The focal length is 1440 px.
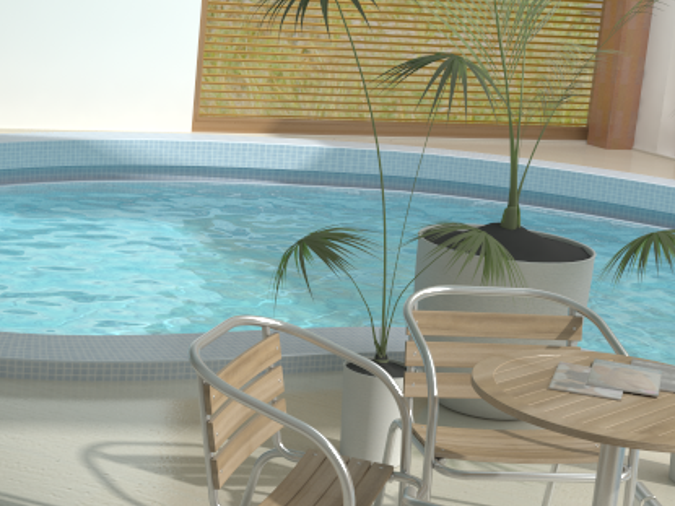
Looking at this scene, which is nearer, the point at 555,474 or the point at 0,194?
the point at 555,474

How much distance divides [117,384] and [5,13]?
647 cm

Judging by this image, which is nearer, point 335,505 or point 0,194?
point 335,505

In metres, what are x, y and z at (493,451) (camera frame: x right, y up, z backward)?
(0.43, -0.55, -4.14)

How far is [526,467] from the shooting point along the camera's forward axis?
5.08 m

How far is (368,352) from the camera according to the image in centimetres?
599

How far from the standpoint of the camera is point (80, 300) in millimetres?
7577

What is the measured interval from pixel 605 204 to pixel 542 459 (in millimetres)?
7743

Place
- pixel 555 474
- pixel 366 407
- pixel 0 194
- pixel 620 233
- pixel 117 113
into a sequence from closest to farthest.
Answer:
1. pixel 555 474
2. pixel 366 407
3. pixel 0 194
4. pixel 620 233
5. pixel 117 113

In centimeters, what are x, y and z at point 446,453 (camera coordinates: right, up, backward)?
(29, -55, -405)

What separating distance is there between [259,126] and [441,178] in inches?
69.4

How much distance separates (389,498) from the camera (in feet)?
15.3

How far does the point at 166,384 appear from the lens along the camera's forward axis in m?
5.52

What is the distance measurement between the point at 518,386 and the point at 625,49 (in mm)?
10496

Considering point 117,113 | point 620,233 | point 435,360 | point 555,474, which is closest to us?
point 555,474

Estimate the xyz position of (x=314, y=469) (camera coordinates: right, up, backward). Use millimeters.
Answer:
(-63, -568, -3827)

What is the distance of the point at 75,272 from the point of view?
8.15 metres

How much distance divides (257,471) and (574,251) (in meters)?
2.04

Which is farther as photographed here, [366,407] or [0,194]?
[0,194]

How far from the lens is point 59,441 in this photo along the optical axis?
4.80 meters

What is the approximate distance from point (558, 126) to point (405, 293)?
237 inches

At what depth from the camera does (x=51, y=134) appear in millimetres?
10954

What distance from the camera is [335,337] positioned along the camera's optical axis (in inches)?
242
